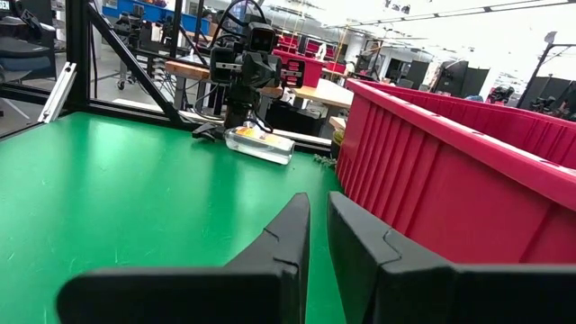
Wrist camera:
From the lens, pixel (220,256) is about 0.342 meters away.
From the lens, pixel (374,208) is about 0.427 meters away.
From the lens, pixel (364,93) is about 0.499 meters away.
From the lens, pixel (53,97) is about 0.599 meters away.
